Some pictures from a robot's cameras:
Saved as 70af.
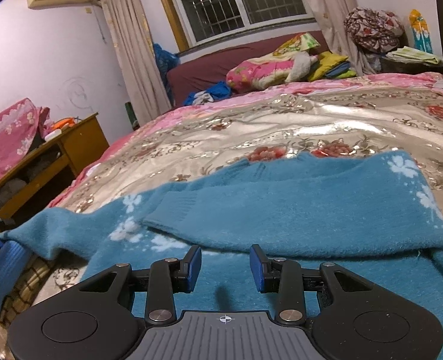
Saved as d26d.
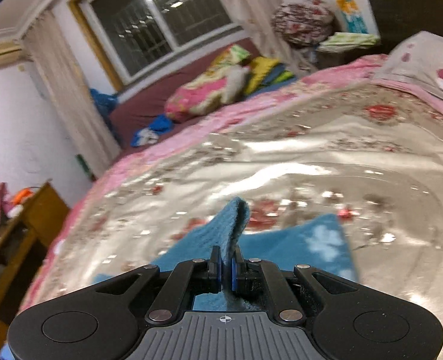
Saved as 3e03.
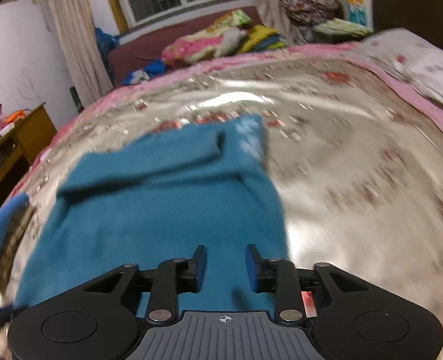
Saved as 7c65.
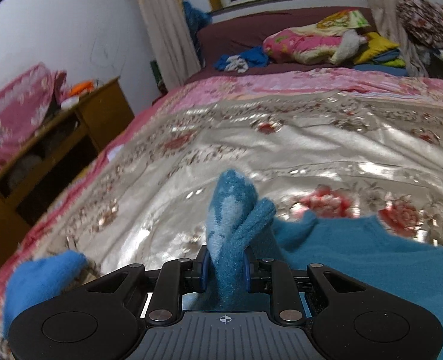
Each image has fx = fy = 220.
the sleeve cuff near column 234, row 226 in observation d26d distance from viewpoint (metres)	0.13
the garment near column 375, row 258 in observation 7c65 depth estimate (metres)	0.22
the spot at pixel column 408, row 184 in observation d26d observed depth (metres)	0.27
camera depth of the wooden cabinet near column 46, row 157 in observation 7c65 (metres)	0.88
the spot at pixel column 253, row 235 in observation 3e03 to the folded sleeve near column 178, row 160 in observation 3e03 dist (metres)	0.18
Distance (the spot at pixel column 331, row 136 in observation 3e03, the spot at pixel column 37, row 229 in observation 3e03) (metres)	0.62
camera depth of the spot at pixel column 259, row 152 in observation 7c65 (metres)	0.47
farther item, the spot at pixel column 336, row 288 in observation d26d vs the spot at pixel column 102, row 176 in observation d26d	spot at pixel column 102, row 176 in observation d26d
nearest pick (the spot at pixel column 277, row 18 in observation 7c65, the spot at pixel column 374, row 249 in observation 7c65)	spot at pixel column 374, row 249 in observation 7c65
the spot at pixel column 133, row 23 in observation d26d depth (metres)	1.82
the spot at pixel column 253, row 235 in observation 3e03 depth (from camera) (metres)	0.23
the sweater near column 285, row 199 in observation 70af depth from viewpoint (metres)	0.26
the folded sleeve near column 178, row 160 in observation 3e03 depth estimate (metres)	0.35
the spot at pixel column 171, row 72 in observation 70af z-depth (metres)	2.12
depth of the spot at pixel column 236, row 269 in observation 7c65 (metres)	0.11
